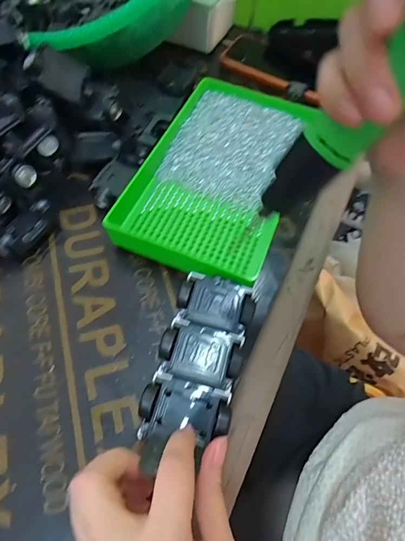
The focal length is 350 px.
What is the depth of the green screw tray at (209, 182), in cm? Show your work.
Endpoints: (239, 86), (175, 269)
Actual span: about 20.3 cm
Span in pixels = sqrt((239 - 175)^2 + (269 - 86)^2) = 194 px
Distance = focal length * actual span / span in pixels = 350 * 20.3 / 194 = 36.6 cm
